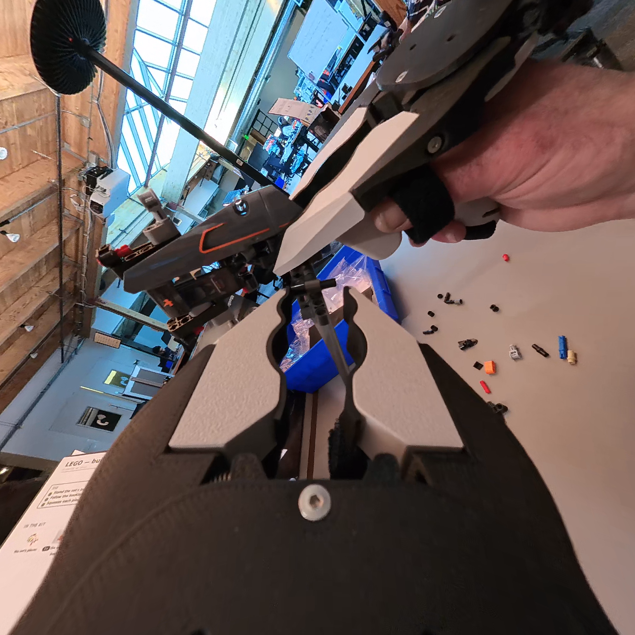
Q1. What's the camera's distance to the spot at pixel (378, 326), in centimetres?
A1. 10.2 centimetres

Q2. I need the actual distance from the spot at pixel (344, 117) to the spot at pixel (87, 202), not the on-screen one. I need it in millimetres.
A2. 5799 millimetres

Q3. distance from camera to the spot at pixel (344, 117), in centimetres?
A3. 16.8 centimetres

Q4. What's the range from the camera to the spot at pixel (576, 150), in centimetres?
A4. 11.4 centimetres

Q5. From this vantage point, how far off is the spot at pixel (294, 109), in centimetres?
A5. 184.7 centimetres

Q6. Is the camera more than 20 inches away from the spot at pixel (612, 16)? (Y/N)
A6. Y

